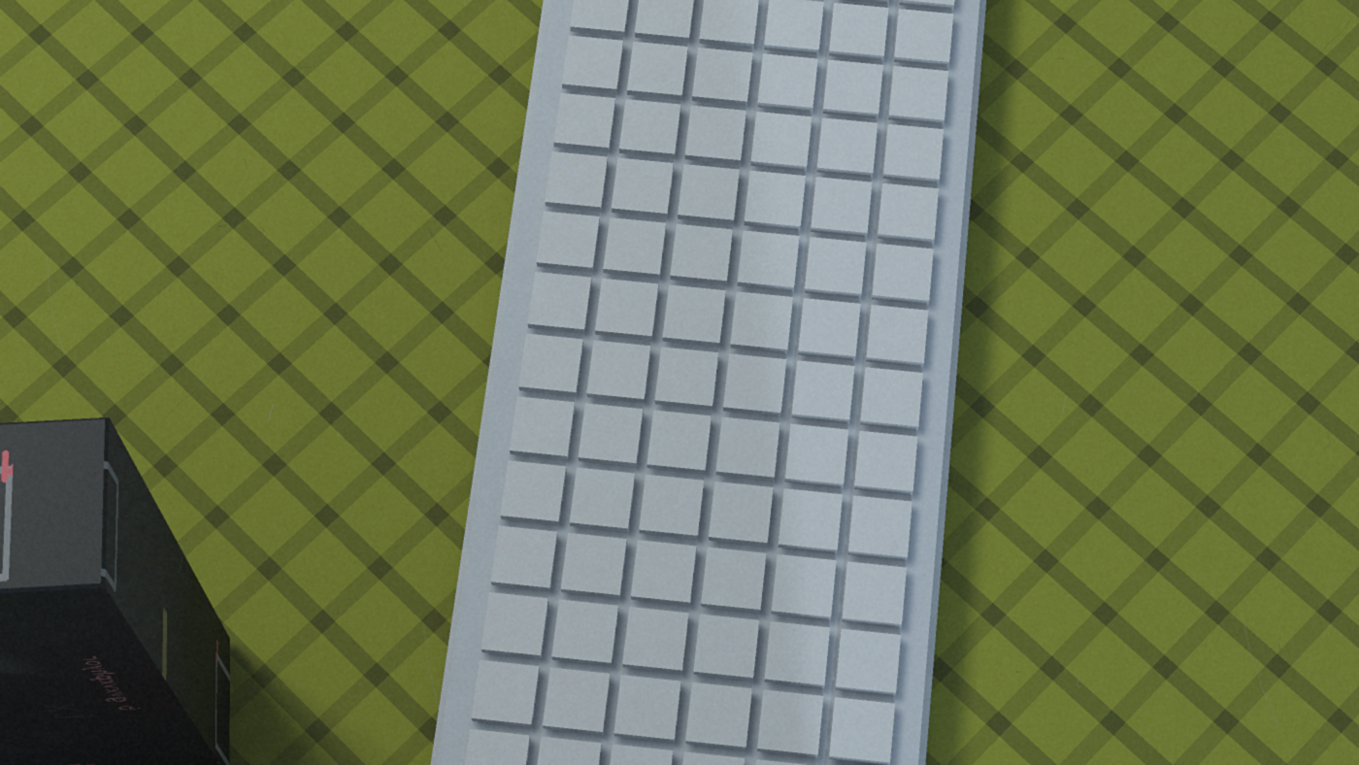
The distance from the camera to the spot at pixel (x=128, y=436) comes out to 0.788 m.
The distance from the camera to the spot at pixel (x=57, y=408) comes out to 0.791 m.
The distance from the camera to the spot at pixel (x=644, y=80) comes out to 0.808 m.
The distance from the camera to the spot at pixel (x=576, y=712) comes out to 0.738 m.
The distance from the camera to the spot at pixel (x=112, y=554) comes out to 0.603 m.
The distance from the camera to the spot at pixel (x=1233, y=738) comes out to 0.753 m.
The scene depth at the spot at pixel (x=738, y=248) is 0.791 m.
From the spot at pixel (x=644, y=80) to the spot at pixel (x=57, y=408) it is 0.192 m.
